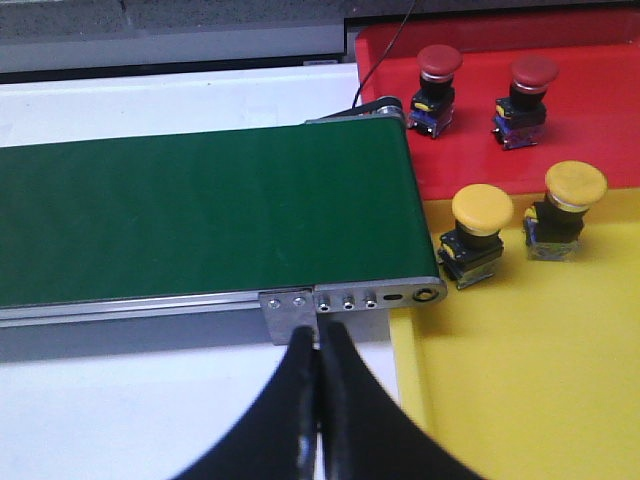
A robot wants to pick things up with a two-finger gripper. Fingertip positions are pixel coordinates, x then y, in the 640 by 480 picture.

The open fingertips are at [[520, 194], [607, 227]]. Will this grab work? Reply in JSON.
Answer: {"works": true}

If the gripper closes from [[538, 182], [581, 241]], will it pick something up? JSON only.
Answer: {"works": true}

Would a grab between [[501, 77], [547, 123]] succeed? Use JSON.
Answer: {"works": true}

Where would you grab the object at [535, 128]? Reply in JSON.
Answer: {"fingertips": [[489, 91], [562, 105]]}

